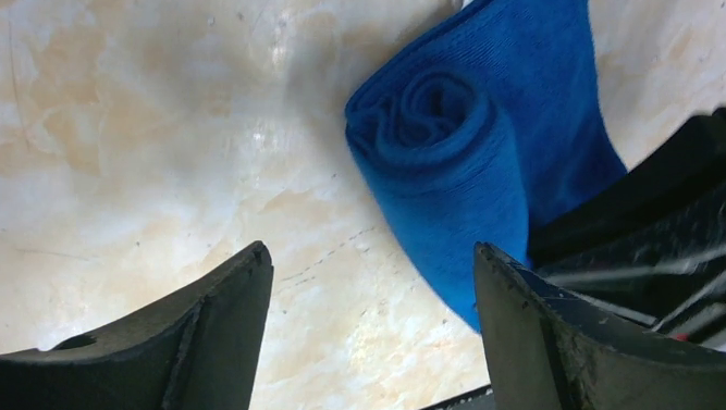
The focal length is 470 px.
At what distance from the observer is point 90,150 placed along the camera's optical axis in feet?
0.47

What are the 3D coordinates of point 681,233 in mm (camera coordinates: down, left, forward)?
(11, -119, 172)

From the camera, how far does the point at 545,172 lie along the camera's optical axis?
0.787 feet

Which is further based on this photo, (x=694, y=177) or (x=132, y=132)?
(x=694, y=177)

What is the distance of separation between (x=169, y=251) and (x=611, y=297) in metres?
0.18

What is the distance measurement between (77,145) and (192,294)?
0.07m

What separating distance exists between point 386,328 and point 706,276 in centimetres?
15.8

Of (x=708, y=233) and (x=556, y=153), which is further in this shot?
(x=556, y=153)

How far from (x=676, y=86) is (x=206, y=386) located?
33.8 cm

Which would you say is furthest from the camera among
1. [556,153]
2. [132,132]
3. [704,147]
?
[556,153]

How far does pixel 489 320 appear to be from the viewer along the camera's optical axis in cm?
13.0

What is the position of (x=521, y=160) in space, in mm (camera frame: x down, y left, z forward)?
(-22, -78, 228)

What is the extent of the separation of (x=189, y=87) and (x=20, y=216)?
6.5cm

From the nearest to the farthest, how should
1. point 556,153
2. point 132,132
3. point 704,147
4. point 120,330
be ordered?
point 120,330 → point 132,132 → point 704,147 → point 556,153

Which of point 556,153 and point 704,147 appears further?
point 556,153

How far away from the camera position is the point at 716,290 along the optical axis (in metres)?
0.18

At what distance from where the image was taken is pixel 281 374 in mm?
245

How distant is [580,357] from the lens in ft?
0.24

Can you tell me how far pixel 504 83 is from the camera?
0.659ft

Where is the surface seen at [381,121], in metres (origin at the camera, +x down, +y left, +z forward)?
(-0.031, -0.007, 0.174)

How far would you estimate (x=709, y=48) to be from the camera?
0.986 feet

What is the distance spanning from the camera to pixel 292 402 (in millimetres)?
262

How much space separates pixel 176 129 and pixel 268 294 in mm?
62
